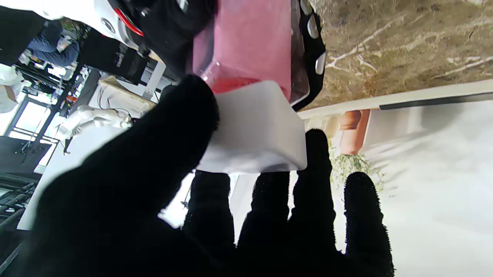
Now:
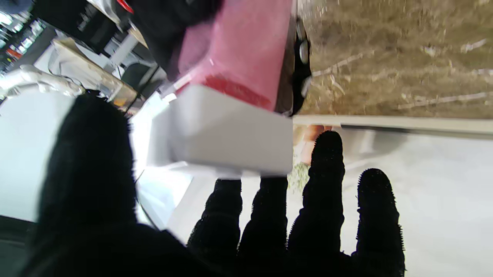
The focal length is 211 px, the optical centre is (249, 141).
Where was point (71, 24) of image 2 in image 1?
[110, 63]
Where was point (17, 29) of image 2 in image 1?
[70, 77]
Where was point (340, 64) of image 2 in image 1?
[366, 40]
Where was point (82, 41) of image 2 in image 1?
[121, 76]
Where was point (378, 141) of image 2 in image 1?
[427, 116]
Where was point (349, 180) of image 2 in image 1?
[400, 165]
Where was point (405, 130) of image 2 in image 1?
[459, 98]
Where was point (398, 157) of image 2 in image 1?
[455, 131]
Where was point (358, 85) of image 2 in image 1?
[391, 59]
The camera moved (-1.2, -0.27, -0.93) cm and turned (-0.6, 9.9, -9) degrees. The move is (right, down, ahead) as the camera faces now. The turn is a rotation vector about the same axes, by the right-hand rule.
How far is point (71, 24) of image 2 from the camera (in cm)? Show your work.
Match in image 1: (110, 63)
Lens distortion: small
With the camera's turn undone = (110, 63) rotated by (0.6, -9.9, 9) degrees = (67, 22)
Disparity in x = 67 - 71 = -4 px, too small to triangulate
Estimated depth ~ 199.4 cm
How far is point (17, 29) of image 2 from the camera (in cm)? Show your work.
Match in image 1: (70, 77)
Lens distortion: too large to triangulate
Estimated depth ~ 201.0 cm
